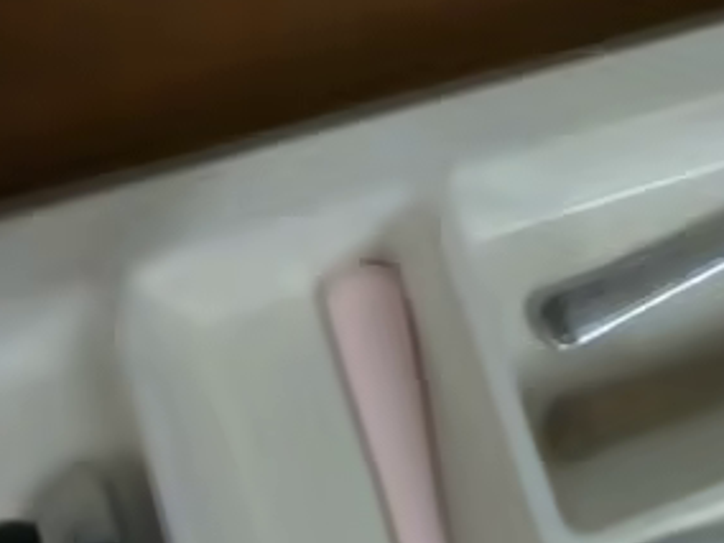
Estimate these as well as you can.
**At which pixel can you see a pale pink utensil, and how far away, in mm?**
(391, 472), 245 mm

**How far does the spot at (253, 202) lie from the point of view of this shot? Use a full sentence.**
Seen from the camera, the spot at (253, 202) lies at a depth of 212 mm.

